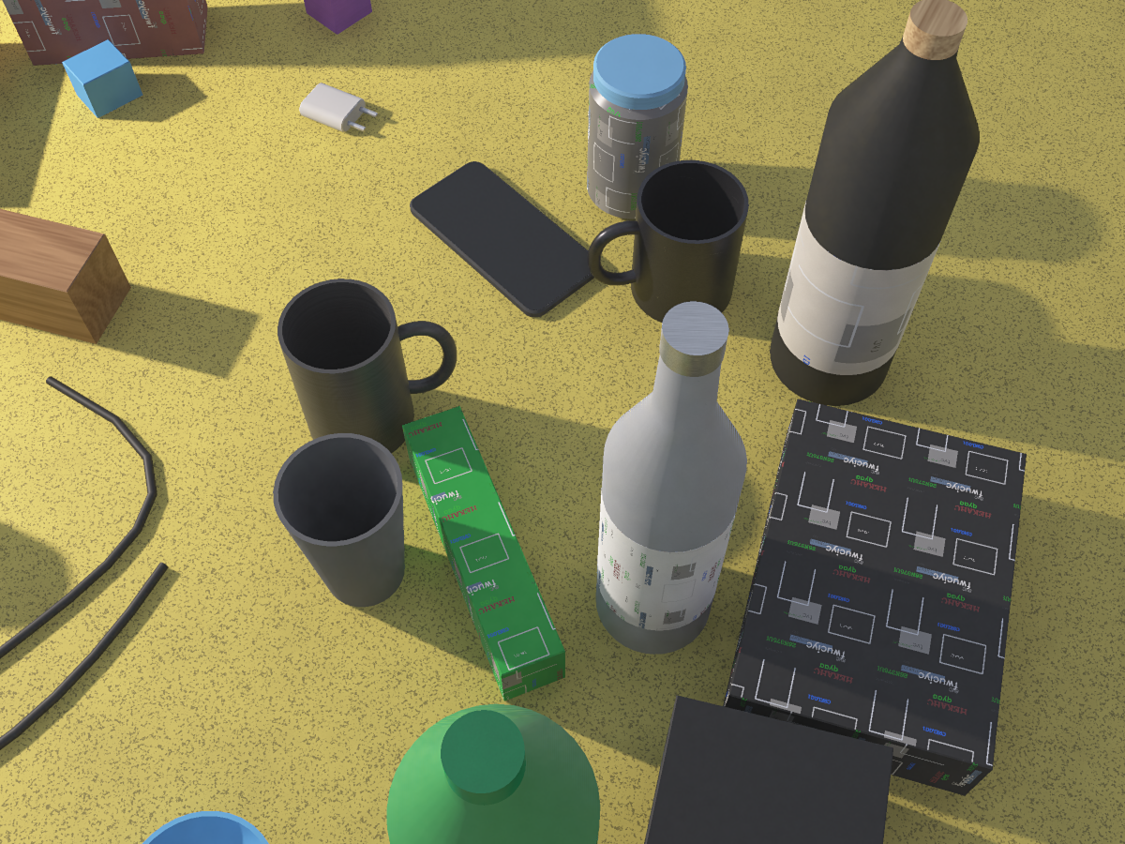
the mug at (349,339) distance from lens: 84.6 centimetres
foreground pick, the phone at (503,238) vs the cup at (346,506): the cup
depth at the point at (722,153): 100.9 centimetres
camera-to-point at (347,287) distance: 79.7 centimetres
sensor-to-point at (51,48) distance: 105.2 centimetres
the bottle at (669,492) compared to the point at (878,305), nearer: the bottle at (669,492)
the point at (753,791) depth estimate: 64.4 centimetres
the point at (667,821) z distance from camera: 63.6 centimetres
